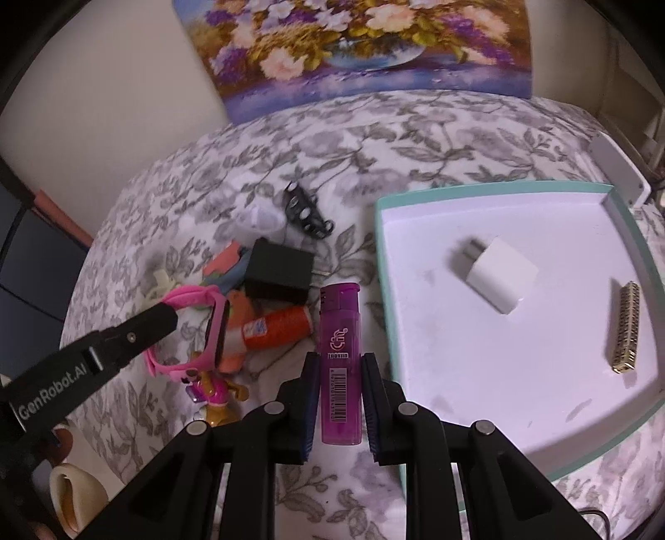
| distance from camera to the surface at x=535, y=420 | 12.4 cm. |
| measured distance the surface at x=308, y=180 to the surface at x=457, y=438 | 28.4 cm. |
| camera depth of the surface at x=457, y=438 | 6.8 cm. |
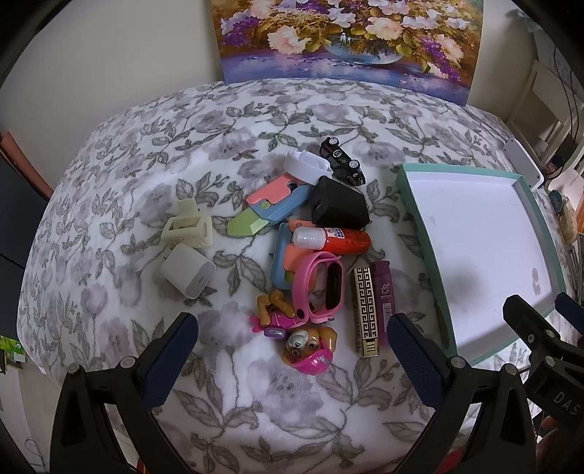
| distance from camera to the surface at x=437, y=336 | 17.9 cm. |
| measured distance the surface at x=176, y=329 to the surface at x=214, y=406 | 14.0 cm. |
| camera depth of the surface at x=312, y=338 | 16.5 cm. |
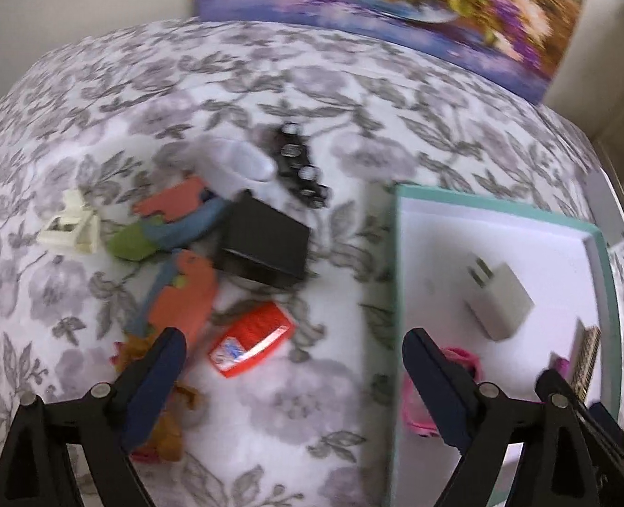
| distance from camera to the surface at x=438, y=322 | 18.3 cm. |
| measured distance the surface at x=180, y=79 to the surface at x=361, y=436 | 38.3 cm. |
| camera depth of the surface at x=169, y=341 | 9.4 cm. |
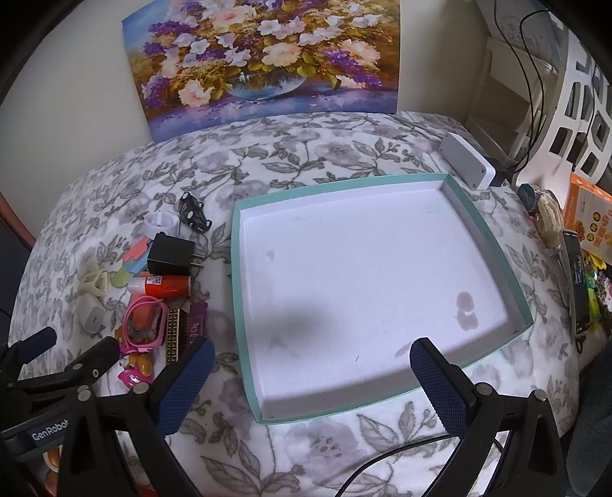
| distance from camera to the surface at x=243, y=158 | 35.1 cm. |
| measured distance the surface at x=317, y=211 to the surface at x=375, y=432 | 24.7 cm. |
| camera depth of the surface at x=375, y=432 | 16.4 cm. |
